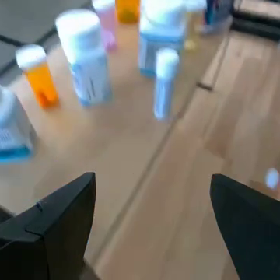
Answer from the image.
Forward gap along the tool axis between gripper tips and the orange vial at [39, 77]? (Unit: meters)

0.155 meters

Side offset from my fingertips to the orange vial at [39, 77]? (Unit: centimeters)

left: 10.4 centimeters

